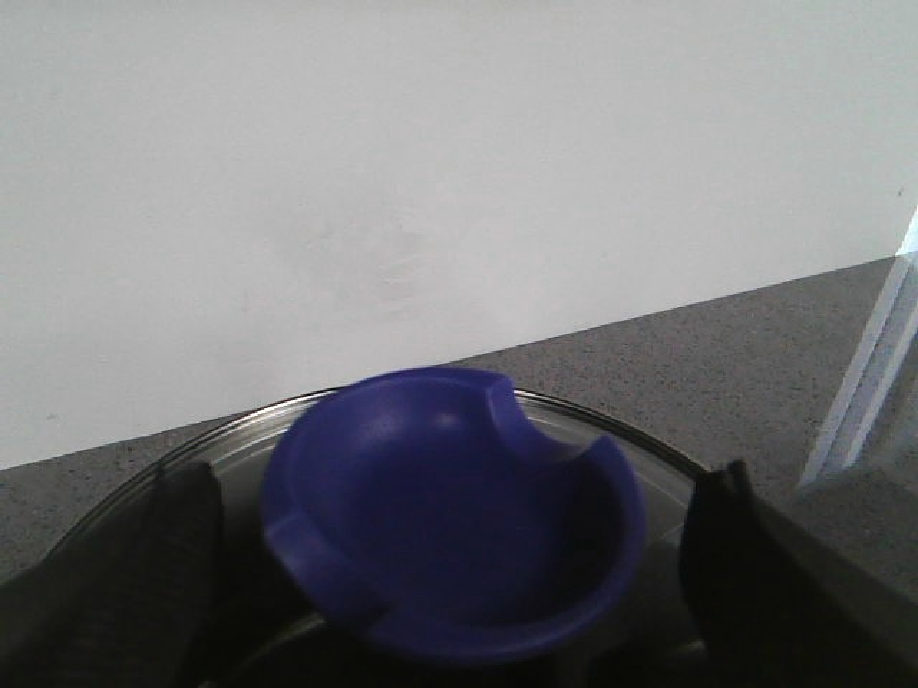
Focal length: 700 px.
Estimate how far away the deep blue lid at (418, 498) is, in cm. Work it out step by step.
True size ≈ 5.8 cm
Opposite edges: (290, 430), (614, 603)
Size in pixels = √((614 − 290)² + (603 − 430)²) = 367 px
Depth = focal length × true size ÷ size in pixels = 700 × 5.8 ÷ 367 = 11.1 cm
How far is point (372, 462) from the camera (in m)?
0.124
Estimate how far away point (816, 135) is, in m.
0.510
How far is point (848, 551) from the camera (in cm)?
36.0
